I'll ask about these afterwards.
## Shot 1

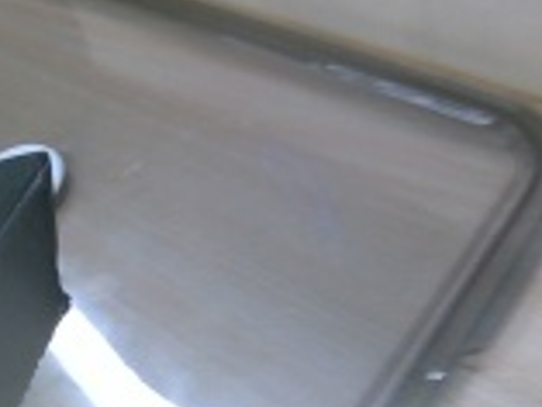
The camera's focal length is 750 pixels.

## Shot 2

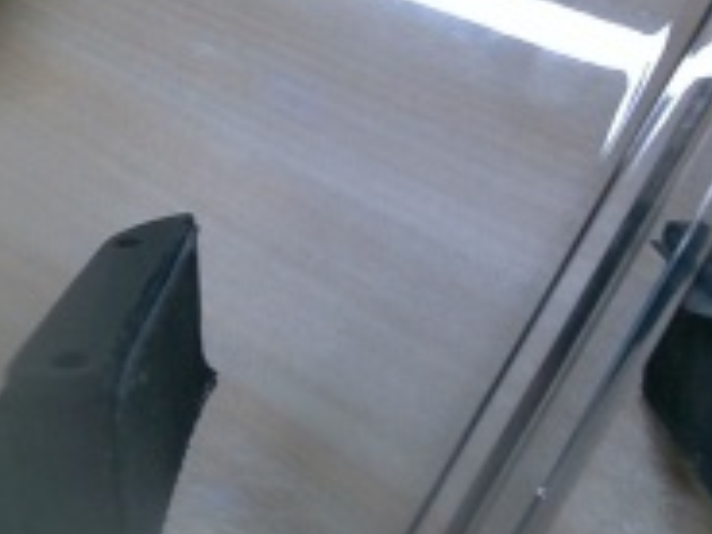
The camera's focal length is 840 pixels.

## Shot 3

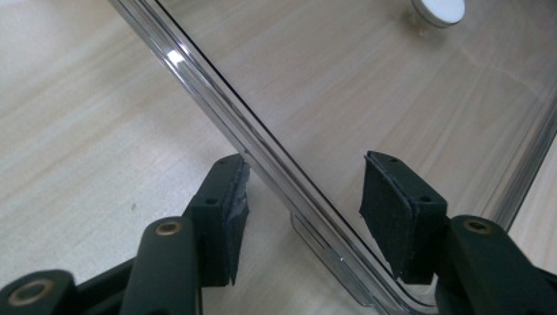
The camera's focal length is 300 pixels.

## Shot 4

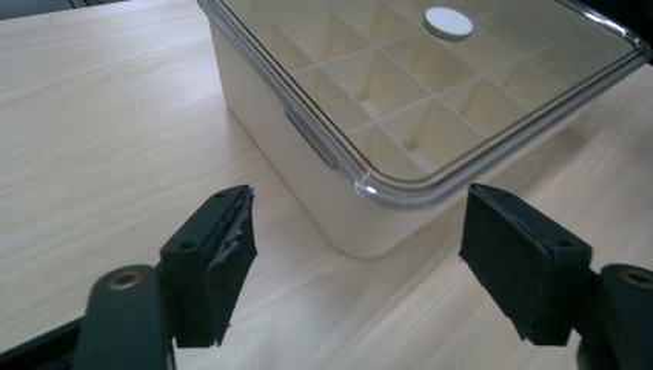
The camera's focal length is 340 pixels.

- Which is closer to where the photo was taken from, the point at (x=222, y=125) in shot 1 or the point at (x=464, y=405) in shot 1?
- The point at (x=464, y=405) in shot 1
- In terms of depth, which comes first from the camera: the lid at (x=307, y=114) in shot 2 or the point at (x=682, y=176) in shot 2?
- The point at (x=682, y=176) in shot 2
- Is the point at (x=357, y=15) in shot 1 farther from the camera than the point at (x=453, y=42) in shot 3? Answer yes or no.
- Yes
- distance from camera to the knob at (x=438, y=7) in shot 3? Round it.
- 7 in
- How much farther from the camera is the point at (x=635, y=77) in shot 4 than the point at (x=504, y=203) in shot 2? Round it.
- 11 in
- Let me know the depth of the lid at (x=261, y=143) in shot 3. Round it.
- 5 in
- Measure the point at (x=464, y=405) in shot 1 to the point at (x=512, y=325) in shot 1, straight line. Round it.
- 1 in
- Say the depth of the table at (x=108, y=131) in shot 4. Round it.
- 9 in
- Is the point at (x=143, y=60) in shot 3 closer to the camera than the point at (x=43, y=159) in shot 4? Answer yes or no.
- Yes
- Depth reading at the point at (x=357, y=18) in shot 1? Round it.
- 10 in
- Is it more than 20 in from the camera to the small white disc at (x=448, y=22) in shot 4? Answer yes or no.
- No
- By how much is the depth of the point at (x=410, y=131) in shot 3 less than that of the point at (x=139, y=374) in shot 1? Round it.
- 2 in
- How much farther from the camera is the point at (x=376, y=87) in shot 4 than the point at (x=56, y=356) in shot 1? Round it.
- 3 in
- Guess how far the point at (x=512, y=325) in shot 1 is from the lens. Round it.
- 7 in
